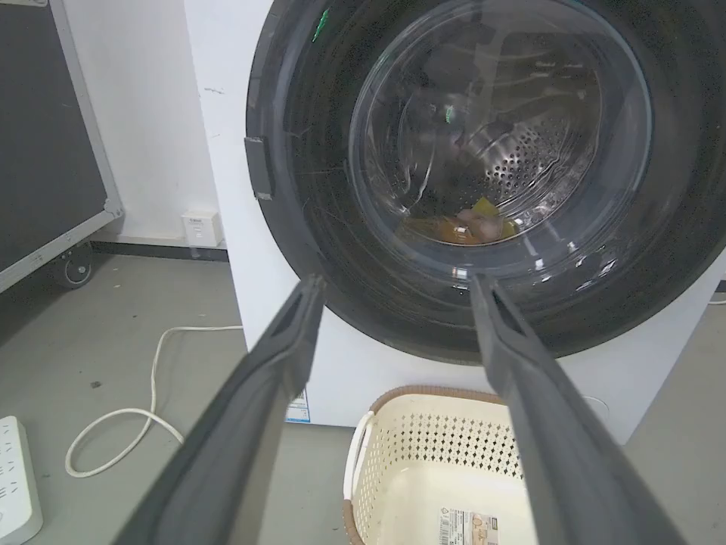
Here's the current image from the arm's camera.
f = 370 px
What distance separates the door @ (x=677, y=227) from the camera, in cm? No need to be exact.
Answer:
34cm
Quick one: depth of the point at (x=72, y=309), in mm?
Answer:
1004mm
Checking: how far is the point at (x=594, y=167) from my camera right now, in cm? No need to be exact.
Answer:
38cm
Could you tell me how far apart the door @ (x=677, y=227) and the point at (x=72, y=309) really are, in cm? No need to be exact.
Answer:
126cm
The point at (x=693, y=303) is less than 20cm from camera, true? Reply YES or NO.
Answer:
NO
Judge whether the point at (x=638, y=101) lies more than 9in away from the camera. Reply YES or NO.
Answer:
YES
